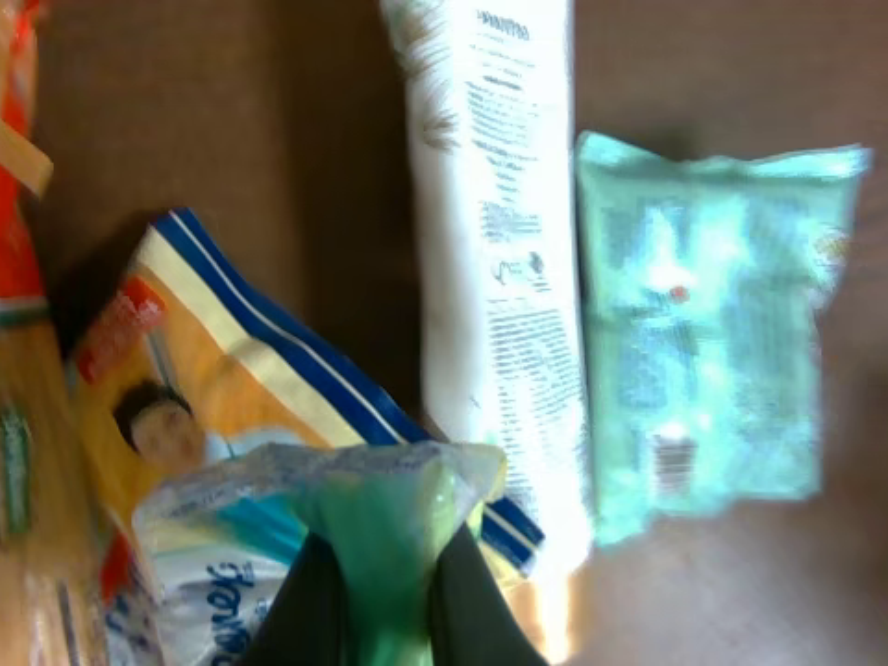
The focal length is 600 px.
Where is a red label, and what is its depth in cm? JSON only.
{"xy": [132, 313], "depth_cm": 15.6}
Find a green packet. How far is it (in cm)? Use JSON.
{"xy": [716, 234], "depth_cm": 17.7}
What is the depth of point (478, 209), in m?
0.151
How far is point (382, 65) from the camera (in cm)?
18.5
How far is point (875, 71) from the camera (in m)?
0.220
